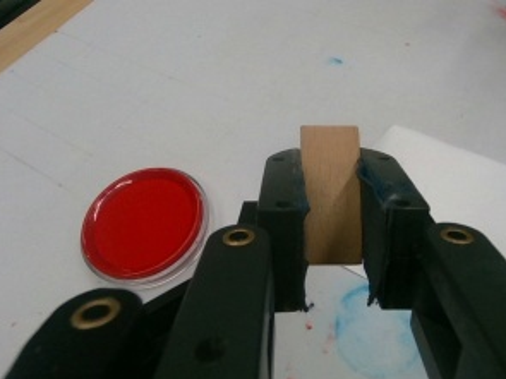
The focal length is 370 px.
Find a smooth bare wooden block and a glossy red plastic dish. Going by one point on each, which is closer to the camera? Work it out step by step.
Smooth bare wooden block: pixel (330, 194), depth: about 10.3 cm
Glossy red plastic dish: pixel (144, 225), depth: about 22.8 cm
Depths: 10.3 < 22.8
Answer: smooth bare wooden block
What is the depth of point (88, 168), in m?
0.271
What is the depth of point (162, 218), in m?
0.229
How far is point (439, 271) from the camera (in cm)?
7.1
